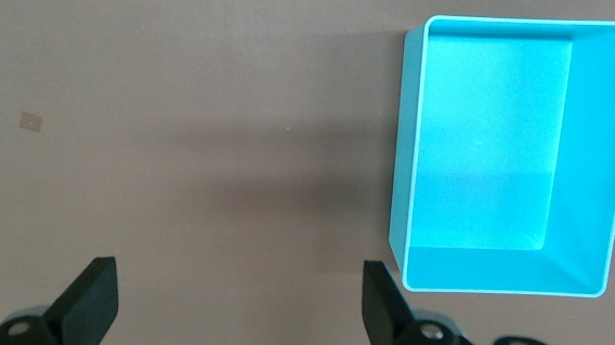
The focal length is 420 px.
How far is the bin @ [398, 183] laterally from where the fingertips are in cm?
Right 18.0 centimeters.

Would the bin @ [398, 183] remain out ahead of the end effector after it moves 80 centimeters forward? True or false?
False.

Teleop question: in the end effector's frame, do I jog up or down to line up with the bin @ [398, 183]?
Down.

